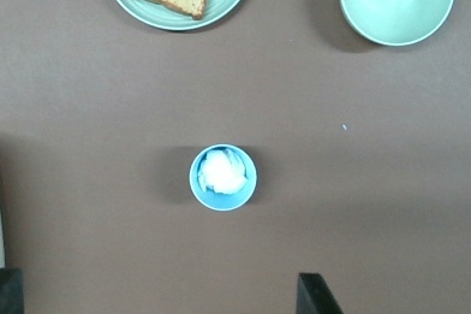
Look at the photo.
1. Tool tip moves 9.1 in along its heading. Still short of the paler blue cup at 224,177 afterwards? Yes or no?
yes
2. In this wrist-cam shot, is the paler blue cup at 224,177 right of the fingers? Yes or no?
yes
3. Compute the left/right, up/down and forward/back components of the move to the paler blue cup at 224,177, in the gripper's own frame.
2.1 in right / 1.9 in down / 17.1 in forward
